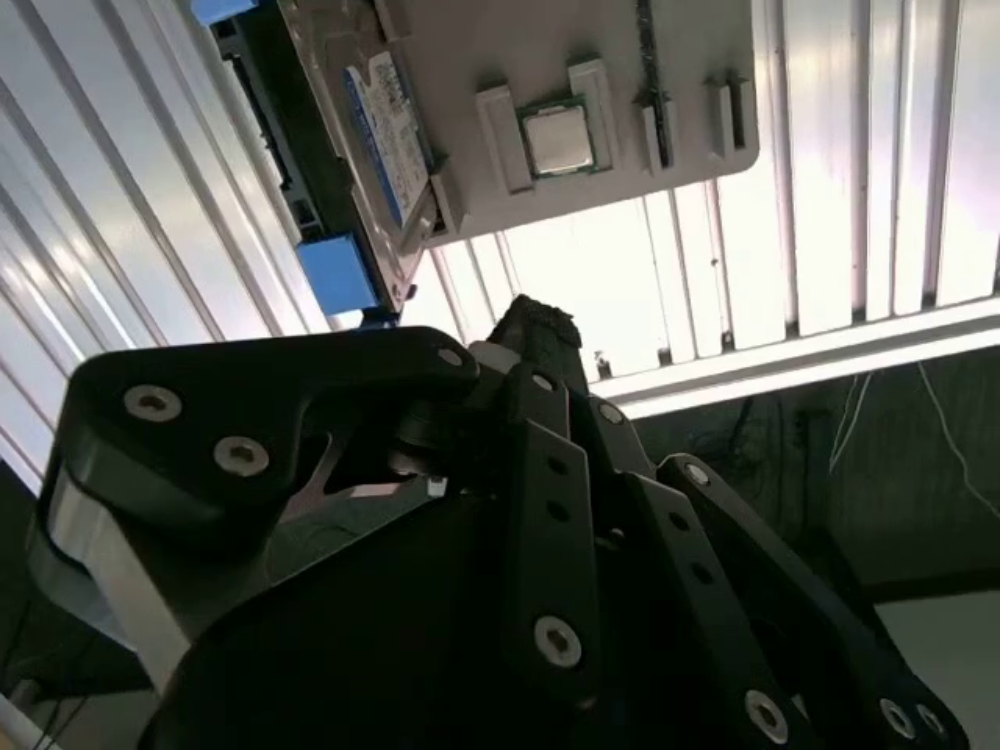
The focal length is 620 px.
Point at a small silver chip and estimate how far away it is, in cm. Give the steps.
Pixel: (557, 133)
Edges: (552, 108), (565, 173)
Size in the image = √((565 - 552)² + (173 - 108)²) = 66 px
Physical size ≈ 3.2 cm
Depth = focal length × physical size / size in the image = 620 × 3.2 / 66 = 30.1 cm
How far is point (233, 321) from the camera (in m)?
0.401
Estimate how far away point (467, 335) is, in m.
0.400
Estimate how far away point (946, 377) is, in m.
1.345
